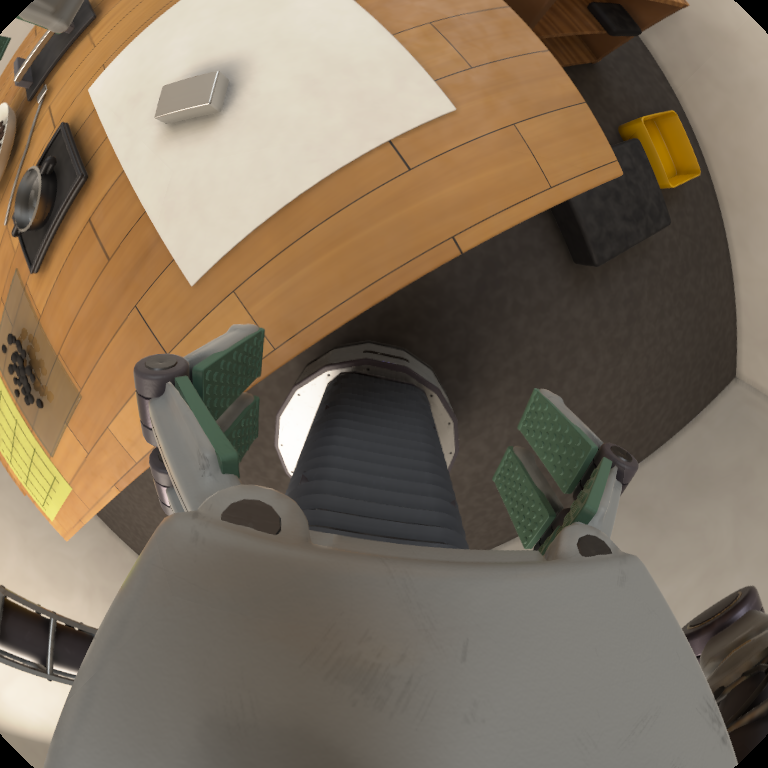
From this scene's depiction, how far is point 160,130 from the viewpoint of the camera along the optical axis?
21.1 cm

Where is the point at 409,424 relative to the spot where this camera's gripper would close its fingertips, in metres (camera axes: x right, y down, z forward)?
(0.050, 0.073, 0.523)

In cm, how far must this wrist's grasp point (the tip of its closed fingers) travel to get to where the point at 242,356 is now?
6.4

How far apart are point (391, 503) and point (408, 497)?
0.091 ft

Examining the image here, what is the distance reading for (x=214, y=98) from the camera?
0.621 feet

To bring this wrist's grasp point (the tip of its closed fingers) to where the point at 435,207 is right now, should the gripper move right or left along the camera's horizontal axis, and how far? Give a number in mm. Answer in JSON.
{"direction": "right", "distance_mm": 46}

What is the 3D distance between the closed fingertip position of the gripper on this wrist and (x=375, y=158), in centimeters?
26.0

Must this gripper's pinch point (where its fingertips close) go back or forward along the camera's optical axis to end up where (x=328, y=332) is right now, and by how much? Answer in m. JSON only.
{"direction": "forward", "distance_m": 0.192}

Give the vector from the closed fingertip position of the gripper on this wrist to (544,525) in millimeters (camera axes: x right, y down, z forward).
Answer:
(55, 39, -33)

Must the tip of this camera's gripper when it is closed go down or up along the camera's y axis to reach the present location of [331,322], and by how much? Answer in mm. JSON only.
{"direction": "up", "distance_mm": 76}

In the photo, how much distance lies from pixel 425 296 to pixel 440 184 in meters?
0.775

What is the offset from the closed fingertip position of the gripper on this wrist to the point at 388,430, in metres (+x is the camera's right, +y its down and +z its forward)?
(0.005, 0.080, 0.489)

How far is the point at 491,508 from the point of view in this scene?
1.426 meters

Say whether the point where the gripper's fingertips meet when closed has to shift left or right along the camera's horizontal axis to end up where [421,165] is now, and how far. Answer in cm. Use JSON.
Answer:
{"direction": "right", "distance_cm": 3.3}

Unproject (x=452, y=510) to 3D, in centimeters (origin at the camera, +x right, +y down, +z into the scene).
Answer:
(10.9, 20.0, 46.1)

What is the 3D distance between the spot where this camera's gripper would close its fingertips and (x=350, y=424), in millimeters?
490

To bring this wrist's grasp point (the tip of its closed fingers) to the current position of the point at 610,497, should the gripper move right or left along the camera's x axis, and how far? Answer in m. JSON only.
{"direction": "right", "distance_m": 0.052}

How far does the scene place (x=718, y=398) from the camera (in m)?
1.177

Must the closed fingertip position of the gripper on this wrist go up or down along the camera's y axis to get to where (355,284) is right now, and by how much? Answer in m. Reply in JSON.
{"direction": "up", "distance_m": 0.111}

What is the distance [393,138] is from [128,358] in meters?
0.421
